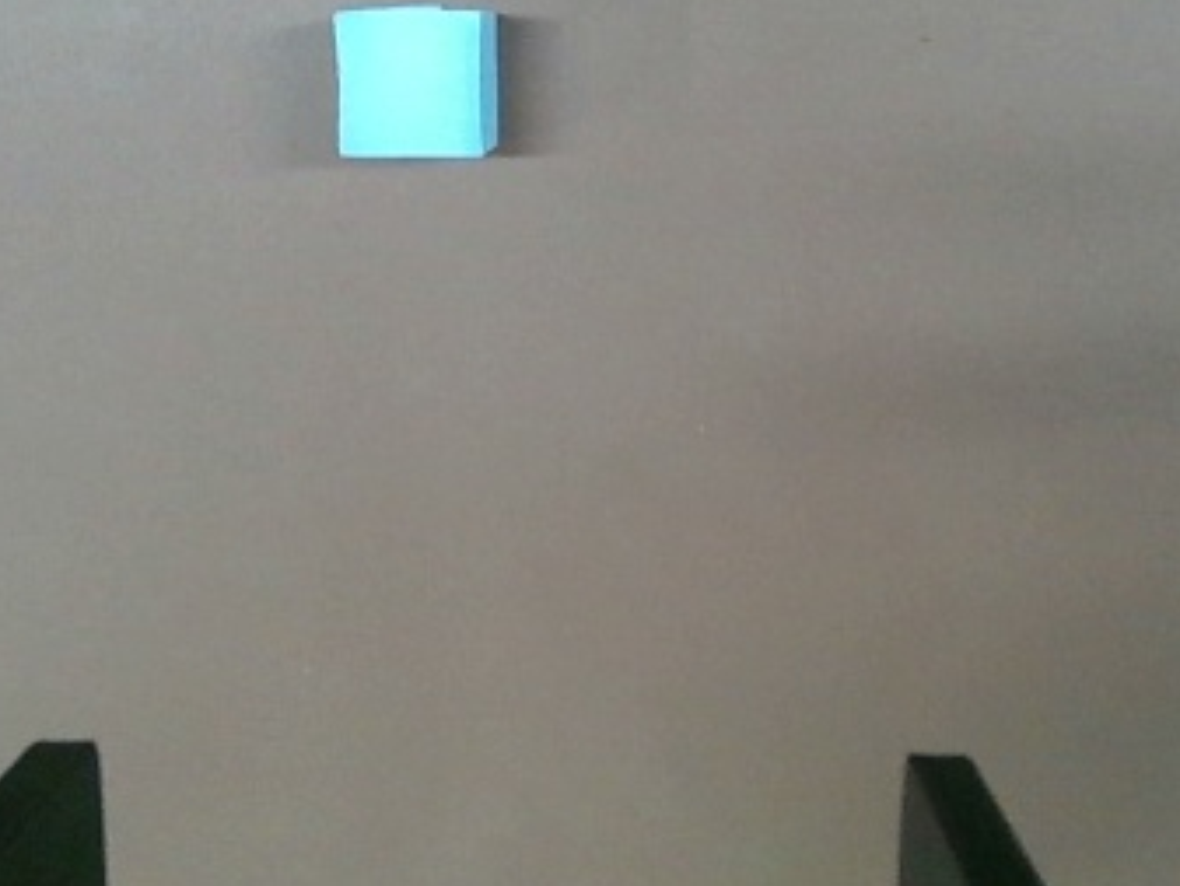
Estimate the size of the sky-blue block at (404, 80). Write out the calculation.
True span ~ 6.2 cm
Edge pixels: (341, 80), (495, 80)
Span in pixels = 495 - 341 = 154 px
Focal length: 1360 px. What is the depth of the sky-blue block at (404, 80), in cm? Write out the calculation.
Distance = focal length * true span / span in pixels = 1360 * 6.2 / 154 = 54.8 cm
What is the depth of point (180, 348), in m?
0.639
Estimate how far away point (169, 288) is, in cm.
63.3
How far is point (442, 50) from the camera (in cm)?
54.6
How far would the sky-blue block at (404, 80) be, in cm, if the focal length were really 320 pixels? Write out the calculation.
Distance = focal length * true span / span in pixels = 320 * 6.2 / 154 = 12.9 cm
